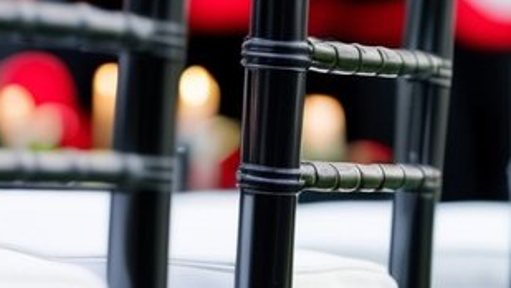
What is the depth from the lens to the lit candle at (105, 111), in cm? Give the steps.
Edge pixels: (106, 62), (100, 149)
Physical size across the view ≈ 8.6 cm
Apparent size = √((106 - 100)² + (149 - 62)²) = 87 px
Focal length ≈ 2260 px
Depth = focal length · physical size / apparent size = 2260 · 8.6 / 87 = 223.4 cm
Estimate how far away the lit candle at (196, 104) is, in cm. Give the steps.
Edge pixels: (195, 65), (195, 131)
Physical size across the view ≈ 6.1 cm
Apparent size = 131 - 65 = 66 px
Depth = focal length · physical size / apparent size = 2260 · 6.1 / 66 = 208.9 cm
